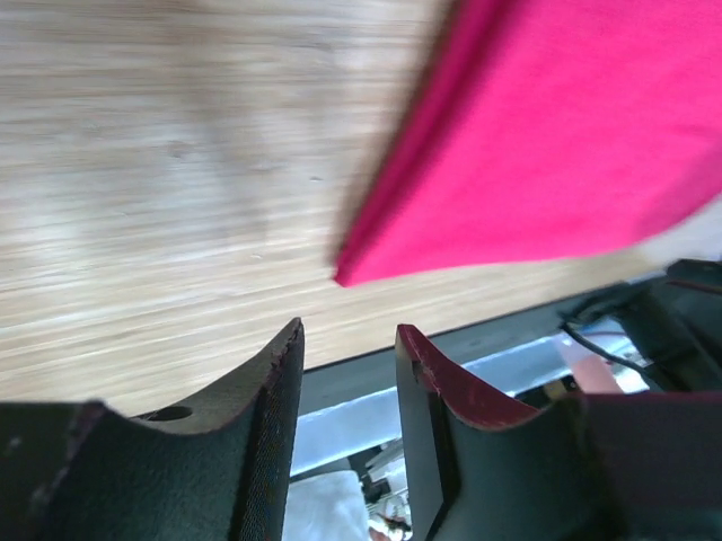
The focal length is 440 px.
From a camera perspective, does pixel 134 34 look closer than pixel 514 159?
Yes

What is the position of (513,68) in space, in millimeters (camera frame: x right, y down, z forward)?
(42, -57, 122)

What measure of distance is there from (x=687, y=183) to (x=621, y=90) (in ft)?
0.368

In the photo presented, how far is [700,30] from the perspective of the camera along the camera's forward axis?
5.28 inches

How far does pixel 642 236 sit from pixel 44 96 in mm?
291

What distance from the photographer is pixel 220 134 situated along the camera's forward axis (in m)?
0.114

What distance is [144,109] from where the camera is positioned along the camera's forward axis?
10.1 cm

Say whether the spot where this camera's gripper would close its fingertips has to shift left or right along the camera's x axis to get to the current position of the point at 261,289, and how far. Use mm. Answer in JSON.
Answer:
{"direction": "left", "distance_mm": 40}

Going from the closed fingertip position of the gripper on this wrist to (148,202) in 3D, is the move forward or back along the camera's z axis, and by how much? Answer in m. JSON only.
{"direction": "back", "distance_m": 0.024}

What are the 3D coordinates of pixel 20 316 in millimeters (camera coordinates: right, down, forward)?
(-115, 15, 148)

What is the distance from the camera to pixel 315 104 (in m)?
0.117

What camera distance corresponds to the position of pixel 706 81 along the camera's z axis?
15.7 centimetres

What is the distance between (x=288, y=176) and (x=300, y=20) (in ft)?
0.161

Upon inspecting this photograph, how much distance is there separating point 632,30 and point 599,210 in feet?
0.350

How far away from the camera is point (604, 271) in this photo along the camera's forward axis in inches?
14.77

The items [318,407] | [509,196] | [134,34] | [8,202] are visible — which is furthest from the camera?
[318,407]

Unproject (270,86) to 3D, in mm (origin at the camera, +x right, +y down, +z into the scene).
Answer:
(-22, -46, 107)

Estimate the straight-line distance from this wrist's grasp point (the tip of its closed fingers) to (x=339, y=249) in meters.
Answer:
0.047

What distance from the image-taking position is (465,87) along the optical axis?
4.91 inches

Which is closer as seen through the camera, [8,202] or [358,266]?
[8,202]

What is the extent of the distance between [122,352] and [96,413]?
0.184 metres

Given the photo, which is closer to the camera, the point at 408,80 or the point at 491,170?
the point at 408,80

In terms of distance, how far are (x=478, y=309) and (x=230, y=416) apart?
11.44 inches

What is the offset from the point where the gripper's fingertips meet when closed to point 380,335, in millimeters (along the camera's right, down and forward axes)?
(16, 25, 157)

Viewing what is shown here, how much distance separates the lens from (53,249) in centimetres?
12.7

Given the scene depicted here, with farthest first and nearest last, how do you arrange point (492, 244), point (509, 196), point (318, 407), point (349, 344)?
point (318, 407), point (349, 344), point (492, 244), point (509, 196)

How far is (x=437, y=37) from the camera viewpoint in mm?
112
